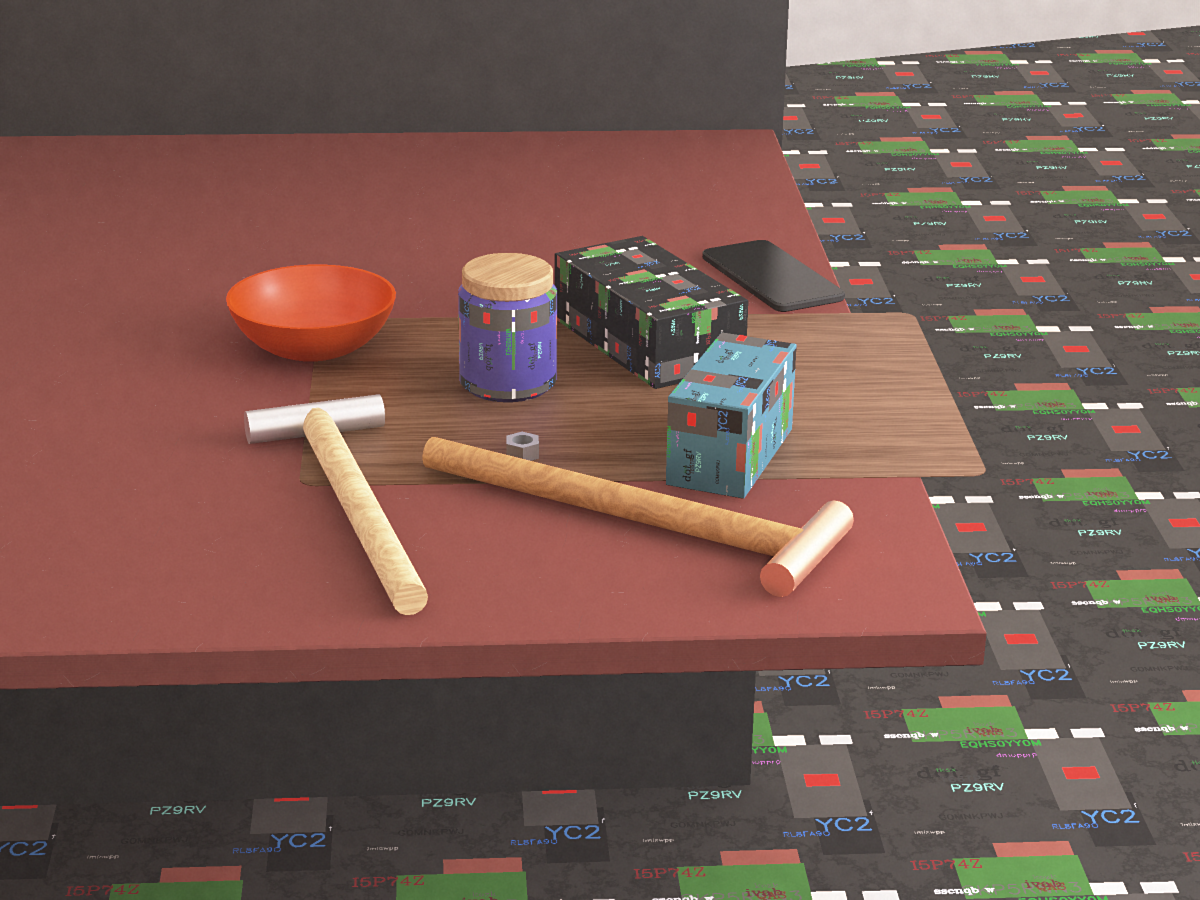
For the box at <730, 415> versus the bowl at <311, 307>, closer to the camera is the box.
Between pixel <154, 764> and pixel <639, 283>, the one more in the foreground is pixel <639, 283>.
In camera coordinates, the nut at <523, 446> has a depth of 6 feet.
